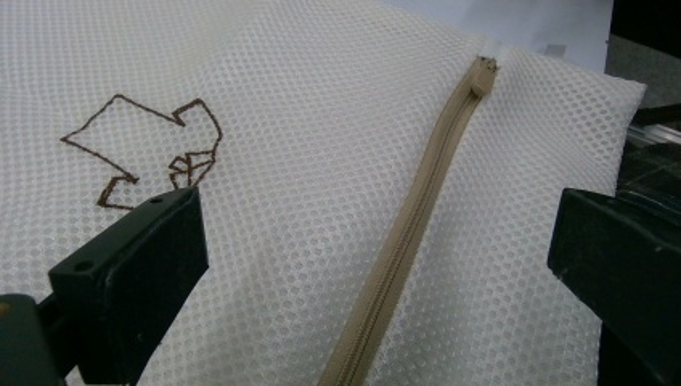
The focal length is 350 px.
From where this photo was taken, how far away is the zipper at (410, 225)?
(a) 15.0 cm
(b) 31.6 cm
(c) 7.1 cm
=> a
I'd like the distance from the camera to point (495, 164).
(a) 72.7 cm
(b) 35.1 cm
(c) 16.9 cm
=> c
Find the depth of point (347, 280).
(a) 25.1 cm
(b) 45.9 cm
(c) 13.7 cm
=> c
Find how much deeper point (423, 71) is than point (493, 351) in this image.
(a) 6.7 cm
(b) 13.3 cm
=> a
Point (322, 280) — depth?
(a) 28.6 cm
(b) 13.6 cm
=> b
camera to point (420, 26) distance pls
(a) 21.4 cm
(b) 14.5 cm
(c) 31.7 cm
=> a
